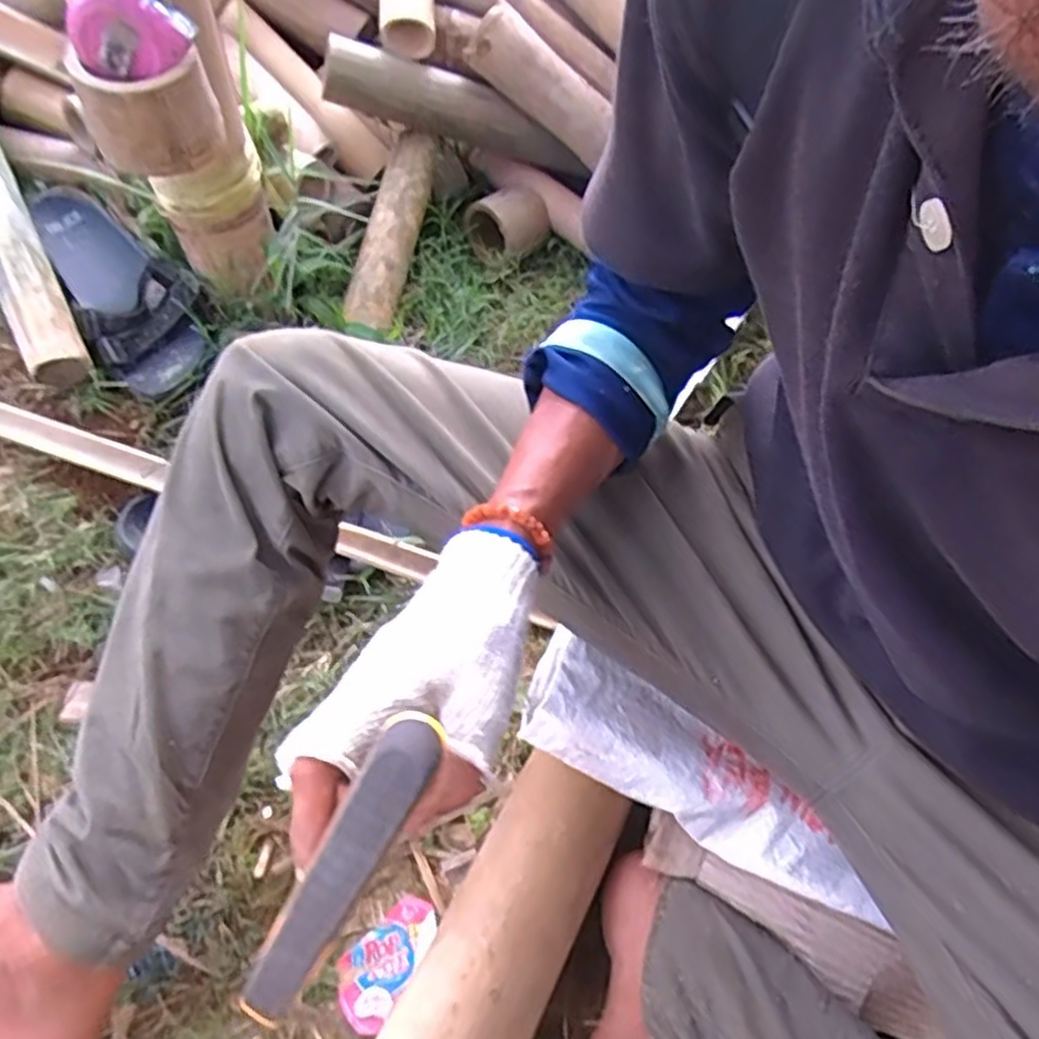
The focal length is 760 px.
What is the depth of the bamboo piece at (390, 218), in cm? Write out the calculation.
Edge pixels: (423, 134), (364, 326)
True size ≈ 24.1 cm
Apparent size = √((423 - 364)² + (326 - 134)²) = 201 px
Depth = focal length × true size / apparent size = 760 × 24.1 / 201 = 91.1 cm
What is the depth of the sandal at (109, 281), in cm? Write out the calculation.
Edge pixels: (63, 187), (162, 397)
True size ≈ 24.8 cm
Apparent size = √((162 - 63)² + (397 - 187)²) = 232 px
Depth = focal length × true size / apparent size = 760 × 24.8 / 232 = 81.2 cm
